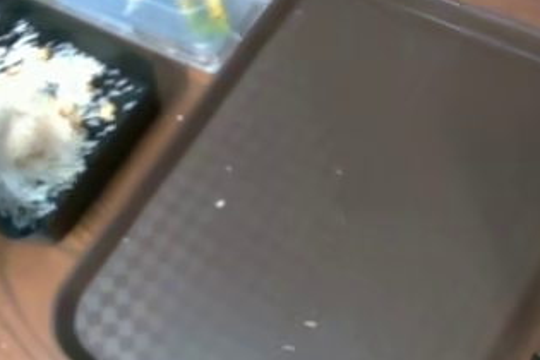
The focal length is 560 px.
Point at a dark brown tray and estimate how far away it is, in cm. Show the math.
Position in the image: (302, 304)
Endpoints: (182, 132), (526, 342)
Apparent size = √((526 − 182)² + (342 − 132)²) = 403 px
Real size ≈ 29.9 cm
Depth = focal length × real size / apparent size = 560 × 29.9 / 403 = 41.5 cm
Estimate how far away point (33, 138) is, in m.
0.503
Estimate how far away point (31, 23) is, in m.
0.556
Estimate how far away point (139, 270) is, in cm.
43.7
